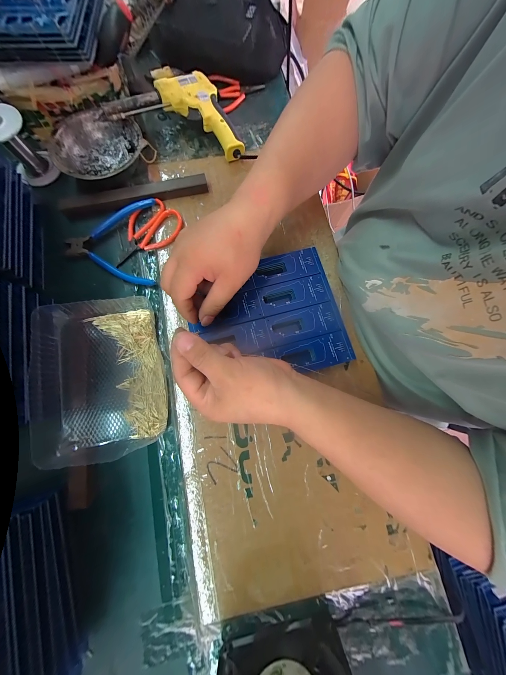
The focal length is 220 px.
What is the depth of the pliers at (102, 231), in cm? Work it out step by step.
Edge pixels: (67, 254), (154, 199)
Physical size across the view: about 14.7 cm
Size in pixels = sqrt((154 - 67)^2 + (254 - 199)^2) = 103 px
Depth = focal length * physical size / size in pixels = 220 * 14.7 / 103 = 31.4 cm
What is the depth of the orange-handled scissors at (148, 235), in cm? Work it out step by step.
Edge pixels: (117, 265), (183, 223)
Physical size across the view: about 11.5 cm
Size in pixels = sqrt((183 - 117)^2 + (265 - 223)^2) = 78 px
Depth = focal length * physical size / size in pixels = 220 * 11.5 / 78 = 32.4 cm
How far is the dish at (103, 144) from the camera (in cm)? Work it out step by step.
Edge pixels: (47, 144), (147, 144)
Physical size across the view: about 15.0 cm
Size in pixels = 147 - 47 = 100 px
Depth = focal length * physical size / size in pixels = 220 * 15.0 / 100 = 33.0 cm
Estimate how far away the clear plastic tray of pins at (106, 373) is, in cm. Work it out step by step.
Edge pixels: (99, 299), (99, 464)
Physical size across the view: about 19.9 cm
Size in pixels = 464 - 299 = 165 px
Depth = focal length * physical size / size in pixels = 220 * 19.9 / 165 = 26.5 cm
